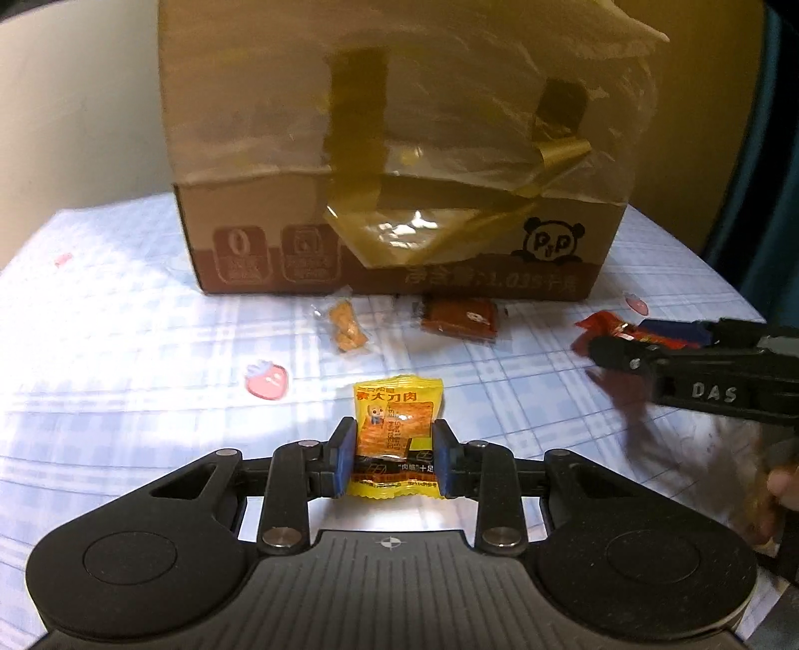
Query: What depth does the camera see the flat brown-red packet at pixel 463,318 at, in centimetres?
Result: 23.5
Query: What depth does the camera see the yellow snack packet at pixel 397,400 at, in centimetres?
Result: 16.0
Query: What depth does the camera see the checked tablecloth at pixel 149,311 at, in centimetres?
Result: 22.9
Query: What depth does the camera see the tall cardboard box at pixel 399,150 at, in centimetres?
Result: 17.5
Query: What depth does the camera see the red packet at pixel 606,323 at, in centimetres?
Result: 22.1
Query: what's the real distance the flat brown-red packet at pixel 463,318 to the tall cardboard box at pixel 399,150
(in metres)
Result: 0.111
